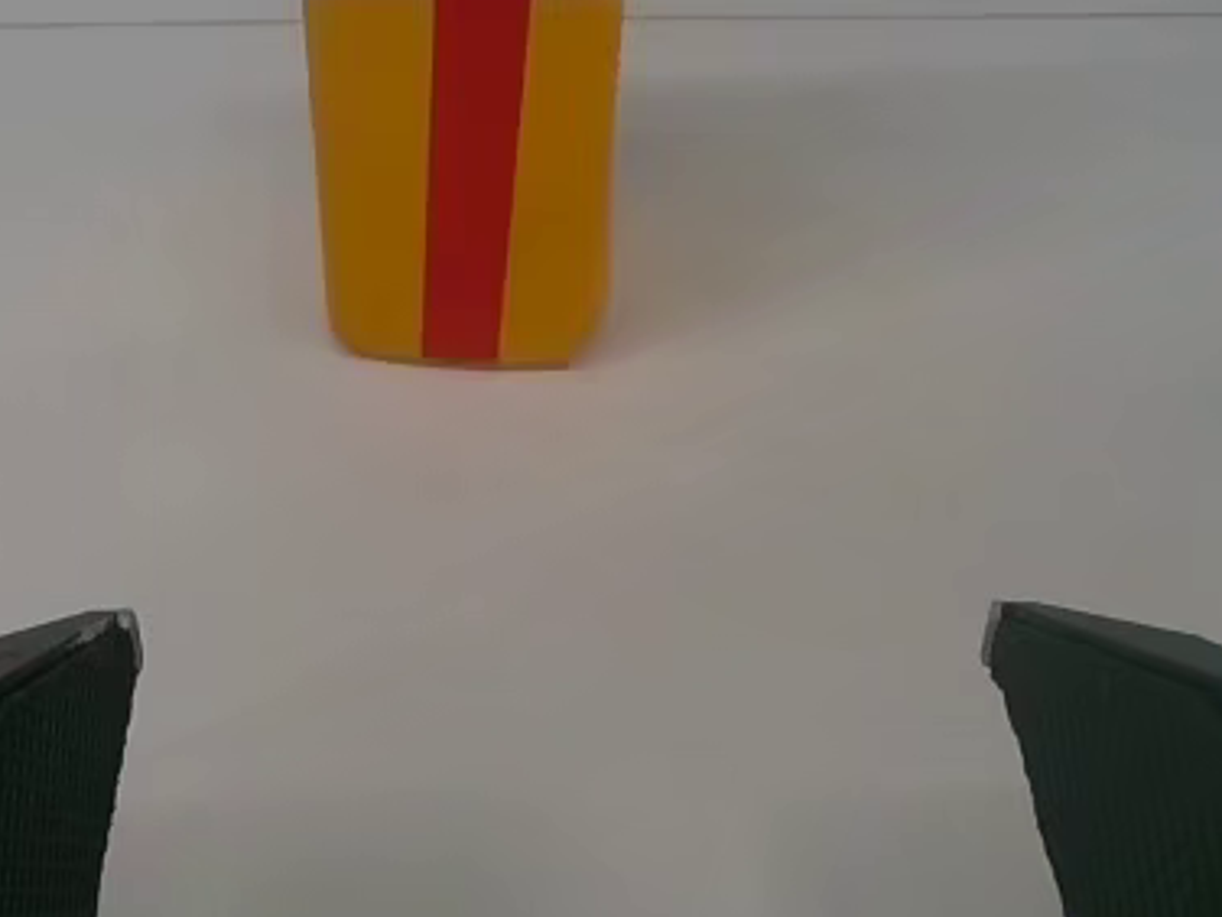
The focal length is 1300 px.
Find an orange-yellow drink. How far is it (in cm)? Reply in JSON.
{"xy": [365, 167], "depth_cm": 17.4}
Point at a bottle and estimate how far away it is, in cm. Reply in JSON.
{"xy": [466, 69], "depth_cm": 16.4}
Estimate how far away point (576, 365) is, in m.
0.195
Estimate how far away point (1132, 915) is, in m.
0.083
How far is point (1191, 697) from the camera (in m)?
0.076
